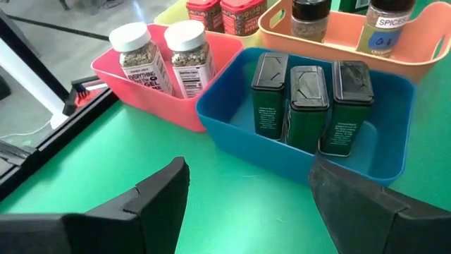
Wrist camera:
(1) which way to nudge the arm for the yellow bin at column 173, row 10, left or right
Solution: Should be left.
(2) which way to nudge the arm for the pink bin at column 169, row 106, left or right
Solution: Should be left.
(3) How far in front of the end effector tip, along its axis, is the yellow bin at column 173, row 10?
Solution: 36.1 cm ahead.
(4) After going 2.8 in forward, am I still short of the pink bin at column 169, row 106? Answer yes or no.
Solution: Yes.
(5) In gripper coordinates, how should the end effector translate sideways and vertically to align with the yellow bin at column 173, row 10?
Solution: The gripper should go 11.0 cm to the left and 11.6 cm up.
